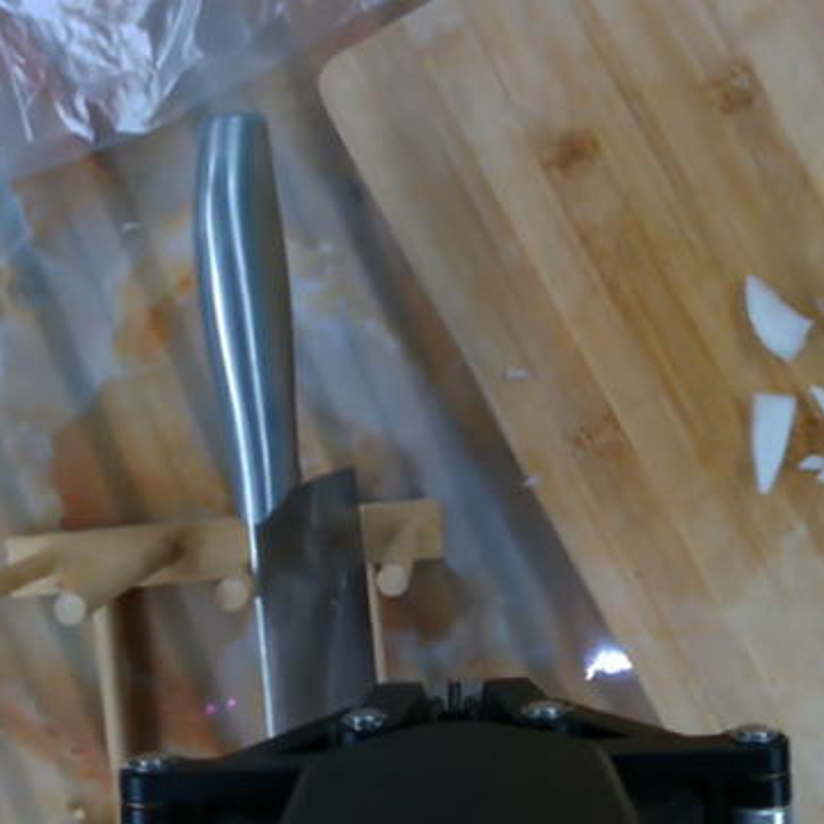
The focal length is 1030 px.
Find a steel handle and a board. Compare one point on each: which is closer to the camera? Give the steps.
Steel handle: pixel (239, 218), depth ≈ 29.3 cm
Board: pixel (621, 152), depth ≈ 37.0 cm
Comparison: 29.3 < 37.0
Closer: steel handle
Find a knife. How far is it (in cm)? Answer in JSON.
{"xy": [314, 632], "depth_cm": 32.5}
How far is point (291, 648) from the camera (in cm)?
30.6
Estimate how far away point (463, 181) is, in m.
0.37
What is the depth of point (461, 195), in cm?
37.1
